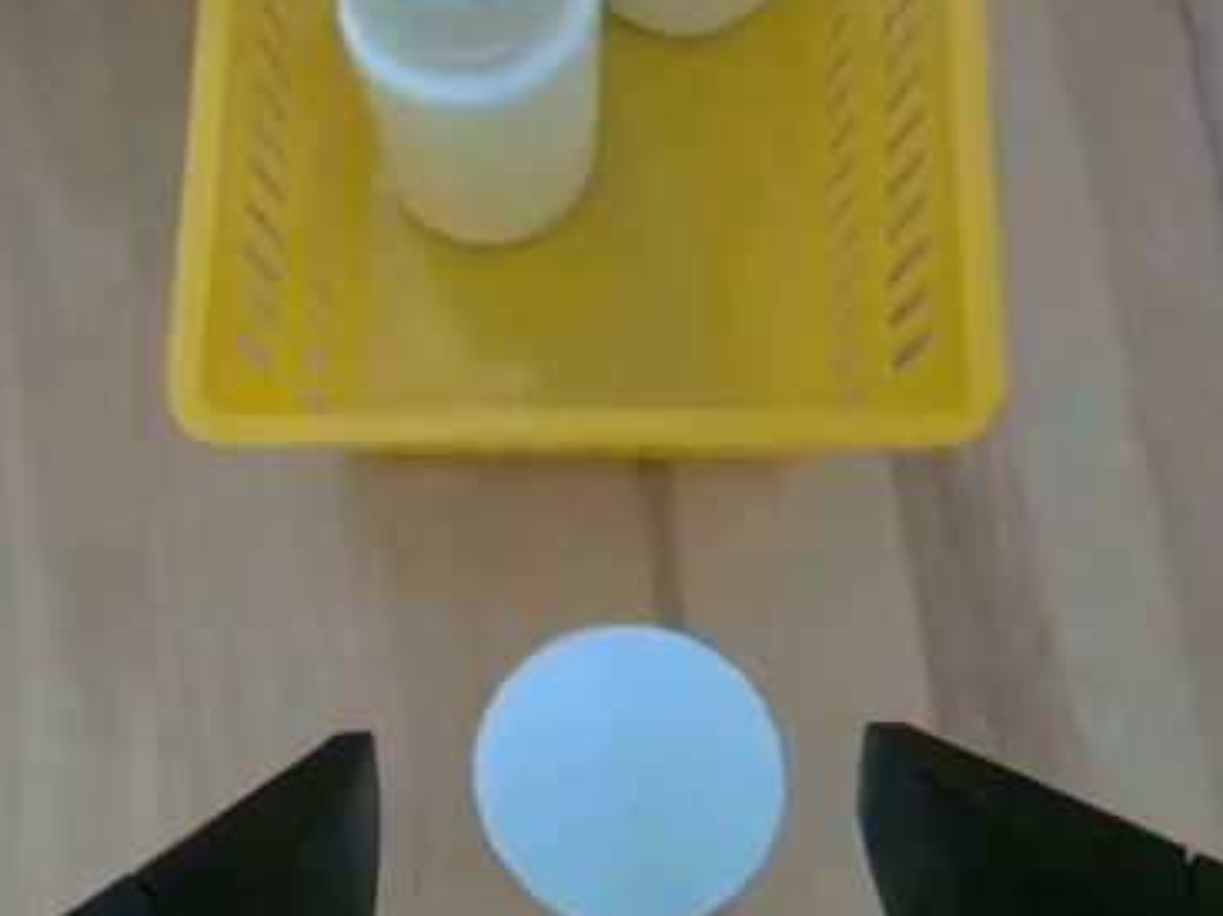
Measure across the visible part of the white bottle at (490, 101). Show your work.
Actual size: about 3.8 cm
Endpoints: (369, 101), (596, 101)
Size in pixels = 596 - 369 = 227 px
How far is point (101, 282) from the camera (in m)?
0.217
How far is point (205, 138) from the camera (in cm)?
15.5
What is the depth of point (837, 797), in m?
0.194
